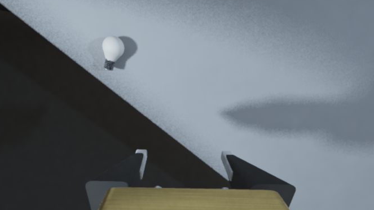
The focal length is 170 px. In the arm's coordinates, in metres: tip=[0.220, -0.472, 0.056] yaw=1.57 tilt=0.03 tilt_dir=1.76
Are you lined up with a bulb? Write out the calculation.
Bulb: at (112, 51)
Where the gripper would land: (177, 107)
Error right in the picture ~ -0.076 m
Error up in the picture ~ 0.076 m
Picture right, in the arm's axes = (cos(yaw), sin(yaw)) = (cos(1.57), sin(1.57)) = (0.001, 1.000)
Picture up, in the arm's axes = (-sin(yaw), cos(yaw)) = (-1.000, 0.001)
Move = error right * picture right + error up * picture up = -0.076 * (0.001, 1.000) + 0.076 * (-1.000, 0.001) = (-0.076, -0.076) m
Target = tip + move = (0.220, -0.472) + (-0.076, -0.076) = (0.144, -0.548) m
Distance to move = sqrt((-0.076)**2 + (-0.076)**2) = 0.107 m
Lined up (within 0.02 m)? 0.107 >= 0.02, so no
